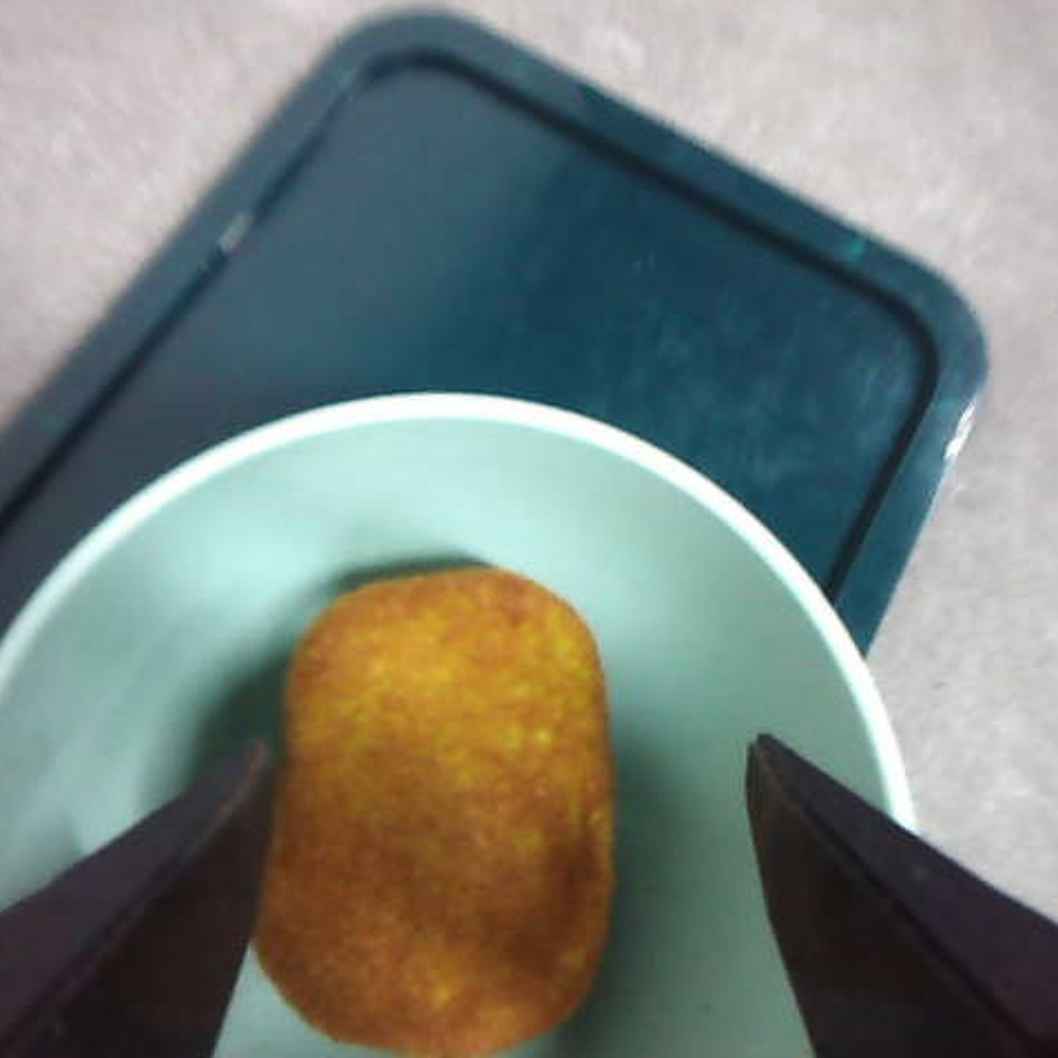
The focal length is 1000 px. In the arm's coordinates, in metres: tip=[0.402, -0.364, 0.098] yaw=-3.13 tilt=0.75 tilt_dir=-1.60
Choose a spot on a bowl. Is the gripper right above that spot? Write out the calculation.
Bowl: at (140, 660)
Spot straight below the gripper: (518, 787)
Gap right in the picture ≈ -0.057 m
Gap up in the picture ≈ 0.021 m
Picture right, in the arm's axes = (cos(yaw), sin(yaw)) = (cos(-3.13), sin(-3.13)) = (-1.000, -0.012)
Picture up, in the arm's axes = (-sin(yaw), cos(yaw)) = (0.012, -1.000)
Move = gap right × picture right + gap up × picture up = -0.057 × (-1.000, -0.012) + 0.021 × (0.012, -1.000) = (0.057, -0.020) m
Target = tip + move = (0.402, -0.364) + (0.057, -0.020) = (0.459, -0.384) m
Distance to move = √(0.057² + (-0.020)²) = 0.060 m
Lined up (within 0.02 m)? 0.060 ≥ 0.02, so no
